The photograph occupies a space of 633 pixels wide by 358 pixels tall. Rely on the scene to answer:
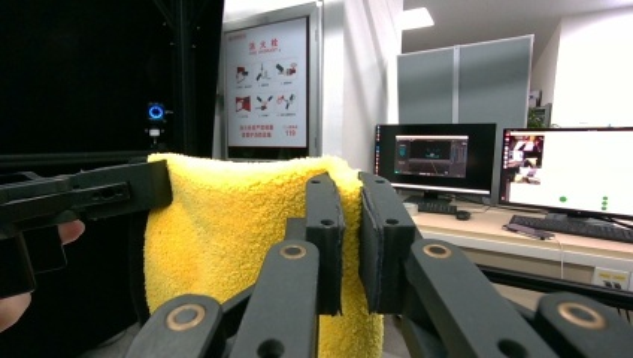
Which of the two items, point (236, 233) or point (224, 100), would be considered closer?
point (236, 233)

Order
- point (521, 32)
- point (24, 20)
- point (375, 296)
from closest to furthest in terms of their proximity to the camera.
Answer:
point (375, 296) → point (24, 20) → point (521, 32)

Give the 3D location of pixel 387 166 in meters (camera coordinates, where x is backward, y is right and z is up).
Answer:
(-1.858, 0.408, 0.070)

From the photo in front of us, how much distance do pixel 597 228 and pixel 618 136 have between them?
37.7 centimetres

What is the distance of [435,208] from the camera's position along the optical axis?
5.176 feet

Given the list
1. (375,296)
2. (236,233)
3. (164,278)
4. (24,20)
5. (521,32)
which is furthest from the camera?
(521,32)

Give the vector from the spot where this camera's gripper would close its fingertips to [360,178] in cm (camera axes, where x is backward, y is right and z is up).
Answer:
(-0.1, 0.7, 0.7)

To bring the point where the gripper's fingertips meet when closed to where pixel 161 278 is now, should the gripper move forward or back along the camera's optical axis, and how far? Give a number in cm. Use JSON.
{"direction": "forward", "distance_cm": 4.7}

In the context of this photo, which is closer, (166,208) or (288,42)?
(166,208)

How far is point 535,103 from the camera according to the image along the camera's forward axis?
12.101 feet

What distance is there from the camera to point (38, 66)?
1.15 metres

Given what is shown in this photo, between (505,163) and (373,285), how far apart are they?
5.509 ft

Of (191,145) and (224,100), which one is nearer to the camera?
(191,145)

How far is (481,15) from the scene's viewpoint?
3.38 metres

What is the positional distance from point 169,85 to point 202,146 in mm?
340

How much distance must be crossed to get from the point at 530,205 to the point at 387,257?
1692 millimetres

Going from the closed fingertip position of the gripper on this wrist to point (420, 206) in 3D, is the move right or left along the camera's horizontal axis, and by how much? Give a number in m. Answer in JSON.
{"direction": "right", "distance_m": 0.510}

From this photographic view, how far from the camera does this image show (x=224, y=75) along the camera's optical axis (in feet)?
5.83

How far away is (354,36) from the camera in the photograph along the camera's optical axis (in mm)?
1547

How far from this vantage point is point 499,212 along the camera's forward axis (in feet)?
5.08

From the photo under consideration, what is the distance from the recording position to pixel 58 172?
1.24m

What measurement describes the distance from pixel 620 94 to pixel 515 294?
9.995 feet

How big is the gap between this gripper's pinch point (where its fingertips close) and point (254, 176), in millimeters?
36

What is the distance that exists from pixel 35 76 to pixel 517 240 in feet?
6.03

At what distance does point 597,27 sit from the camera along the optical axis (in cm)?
306.0

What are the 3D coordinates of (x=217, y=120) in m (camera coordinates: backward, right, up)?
(-1.799, -0.547, 0.325)

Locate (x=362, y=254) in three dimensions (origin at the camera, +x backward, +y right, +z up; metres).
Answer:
(-0.094, 0.013, -0.022)
